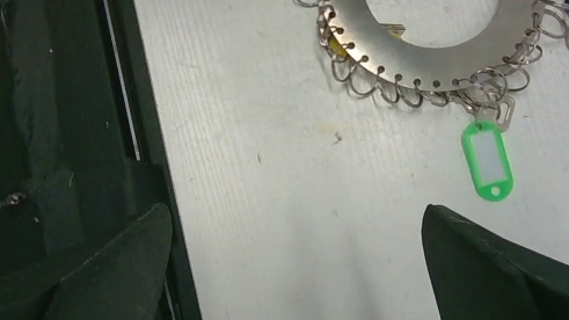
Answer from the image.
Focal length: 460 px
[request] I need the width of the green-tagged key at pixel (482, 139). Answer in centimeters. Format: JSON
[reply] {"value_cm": 2.4}
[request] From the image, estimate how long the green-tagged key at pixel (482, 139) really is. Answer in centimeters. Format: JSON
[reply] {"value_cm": 4.9}
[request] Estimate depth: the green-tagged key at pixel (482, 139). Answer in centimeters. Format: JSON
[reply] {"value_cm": 27.5}
